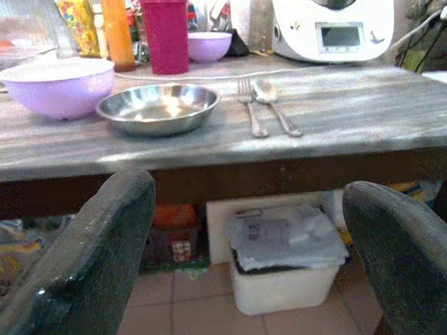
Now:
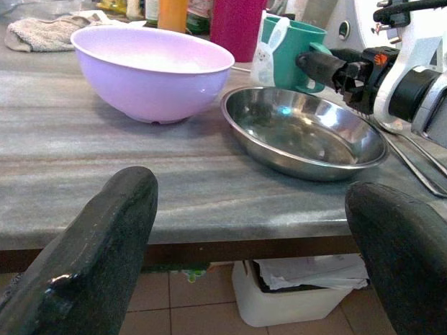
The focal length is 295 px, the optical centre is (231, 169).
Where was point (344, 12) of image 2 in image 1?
[274, 17]
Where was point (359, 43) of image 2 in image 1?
[284, 41]
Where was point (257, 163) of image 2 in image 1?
[119, 132]
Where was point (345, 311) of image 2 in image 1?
[344, 297]
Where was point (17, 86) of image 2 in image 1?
out of view
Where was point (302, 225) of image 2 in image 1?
[122, 161]
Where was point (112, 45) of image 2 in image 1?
[42, 74]
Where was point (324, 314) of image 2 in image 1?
[318, 299]
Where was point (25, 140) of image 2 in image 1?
out of view
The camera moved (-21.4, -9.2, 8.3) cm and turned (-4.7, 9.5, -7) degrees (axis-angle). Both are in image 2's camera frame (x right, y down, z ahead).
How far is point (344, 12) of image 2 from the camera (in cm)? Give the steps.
Match in image 1: (274, 17)
Lens distortion: small
Corrected for the turn = (274, 17) rotated by (4.7, -9.5, 7) degrees = (246, -9)
Shift in x = 246 − 344 = -98 px
Pixels from centre = 246 − 231 = 15 px
Depth = (focal length × move right − pixels from centre × move ahead) / shift = (295 × (-21.4) − 15 × 8.3) / (-98) = (-6313 − 124.5) / (-98) = -6437.5 / (-98) = 65.7 cm
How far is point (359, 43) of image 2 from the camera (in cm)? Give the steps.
Match in image 1: (284, 41)
Lens distortion: small
Corrected for the turn = (284, 41) rotated by (4.7, -9.5, 7) degrees = (253, 19)
Shift in x = 253 − 359 = -106 px
Pixels from centre = 253 − 231 = 22 px
Depth = (focal length × move right − pixels from centre × move ahead) / shift = (295 × (-21.4) − 22 × 8.3) / (-106) = (-6313 − 182.6) / (-106) = -6495.6 / (-106) = 61.3 cm
